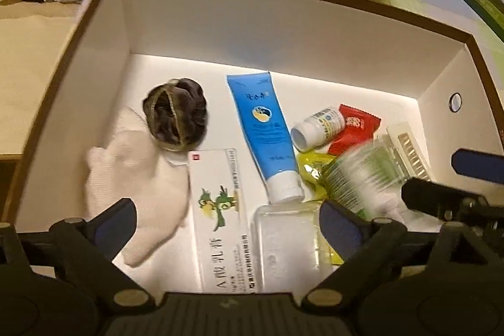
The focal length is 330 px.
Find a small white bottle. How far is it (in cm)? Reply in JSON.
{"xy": [319, 128], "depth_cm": 28.5}
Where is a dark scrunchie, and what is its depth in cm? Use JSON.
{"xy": [176, 107], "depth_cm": 24.8}
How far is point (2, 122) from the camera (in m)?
0.562
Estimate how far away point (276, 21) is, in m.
0.281
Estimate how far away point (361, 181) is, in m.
0.237
